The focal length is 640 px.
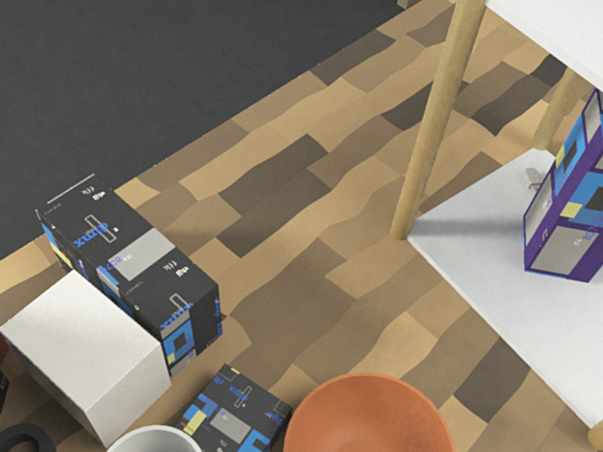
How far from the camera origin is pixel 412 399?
21.09 inches

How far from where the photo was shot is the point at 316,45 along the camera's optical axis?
1.85 metres

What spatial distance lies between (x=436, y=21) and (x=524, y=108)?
194 millimetres

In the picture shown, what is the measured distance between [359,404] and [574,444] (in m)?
0.20

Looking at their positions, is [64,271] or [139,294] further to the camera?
[64,271]

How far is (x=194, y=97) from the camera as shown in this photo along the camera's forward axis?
1.70 m

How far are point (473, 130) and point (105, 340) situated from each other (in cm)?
50.3

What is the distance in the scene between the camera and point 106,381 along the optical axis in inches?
19.02

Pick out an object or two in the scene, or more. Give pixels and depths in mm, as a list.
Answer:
- box (234, 420): 526 mm

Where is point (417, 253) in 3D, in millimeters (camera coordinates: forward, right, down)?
(672, 122, 29)

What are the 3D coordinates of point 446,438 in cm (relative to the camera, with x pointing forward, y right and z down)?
(51.1, 11.6, 17.0)

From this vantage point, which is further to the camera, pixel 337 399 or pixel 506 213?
pixel 506 213

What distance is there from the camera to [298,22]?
1910mm

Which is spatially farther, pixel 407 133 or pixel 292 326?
pixel 407 133

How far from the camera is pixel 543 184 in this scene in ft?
2.12

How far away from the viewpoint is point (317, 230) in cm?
68.2

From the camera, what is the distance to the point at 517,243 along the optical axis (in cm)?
67.8

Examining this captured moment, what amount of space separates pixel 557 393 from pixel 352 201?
0.931 feet
